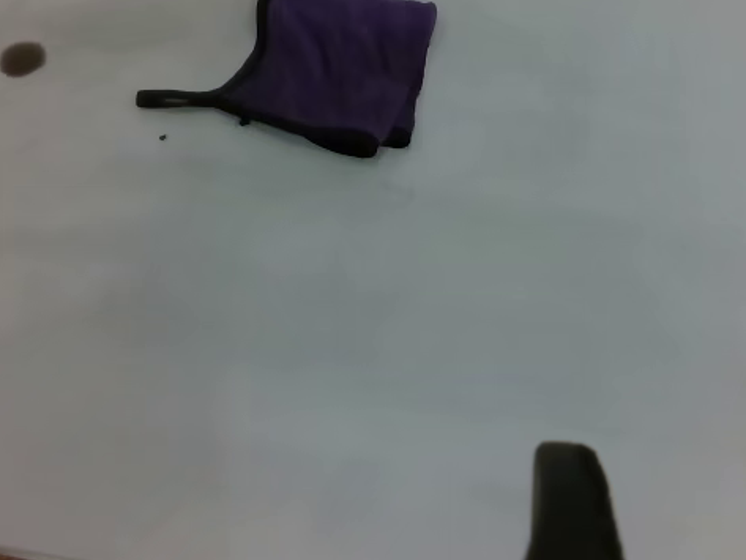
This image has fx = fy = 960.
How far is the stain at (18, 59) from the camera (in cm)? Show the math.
Actual size ≈ 2.7 cm
Endpoints: (0, 59), (44, 59)
Size in pixels = 44 - 0 = 44 px
Distance = focal length × actual size / size in pixels = 960 × 2.7 / 44 = 58.9 cm
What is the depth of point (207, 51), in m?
0.60
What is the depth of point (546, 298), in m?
0.52
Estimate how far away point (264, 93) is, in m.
0.58
